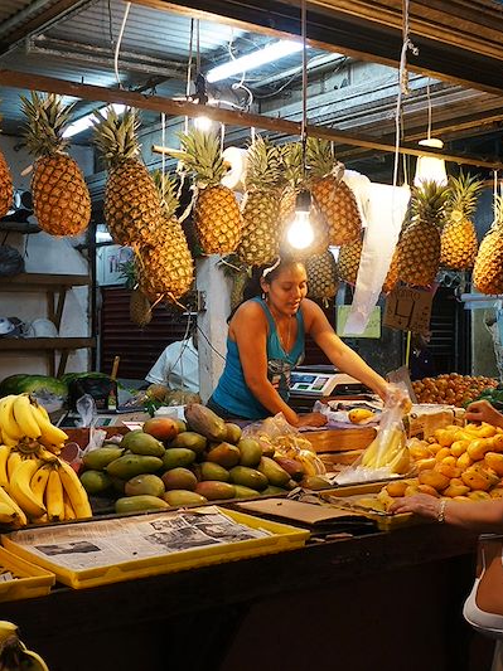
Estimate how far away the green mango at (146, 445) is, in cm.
360.1
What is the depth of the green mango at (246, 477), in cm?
368.0
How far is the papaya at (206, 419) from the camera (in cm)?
380.3
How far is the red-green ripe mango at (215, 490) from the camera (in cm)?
350.4
